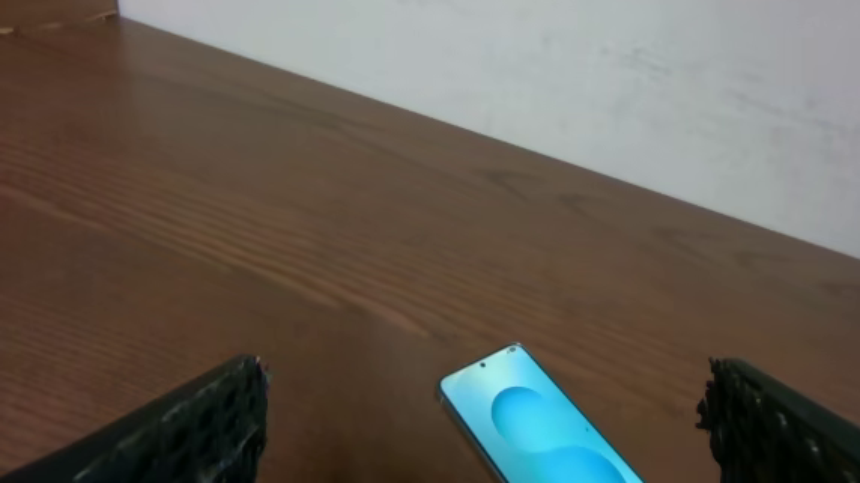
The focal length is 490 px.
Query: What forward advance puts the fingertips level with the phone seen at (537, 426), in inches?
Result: It's 4.9 in.
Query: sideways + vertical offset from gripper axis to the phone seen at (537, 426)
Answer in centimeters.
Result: Move 3.0 cm to the right and 15.7 cm down.
